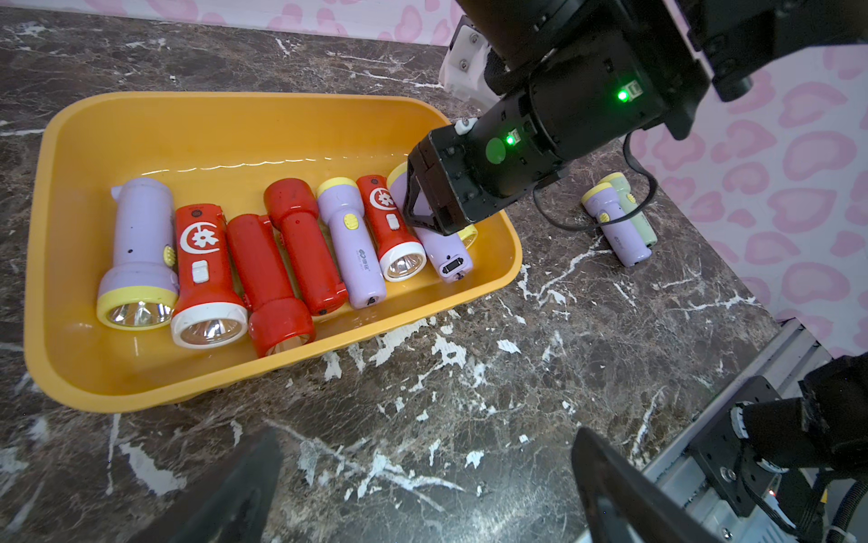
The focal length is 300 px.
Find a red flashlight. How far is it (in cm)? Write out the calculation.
Location: (290, 202)
Edges: (281, 179), (332, 311)
Size in the image = √((332 - 281)² + (311 - 179)²) = 142 px
True size ≈ 12.3 cm
Depth = focal length × true size / size in the image = 300 × 12.3 / 142 = 26.0 cm
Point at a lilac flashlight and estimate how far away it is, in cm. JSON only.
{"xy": [137, 298], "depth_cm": 20.6}
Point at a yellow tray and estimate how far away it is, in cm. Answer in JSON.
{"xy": [218, 144], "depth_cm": 30.4}
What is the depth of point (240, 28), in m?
0.473
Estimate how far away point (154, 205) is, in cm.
25.2
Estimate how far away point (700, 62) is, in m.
0.134
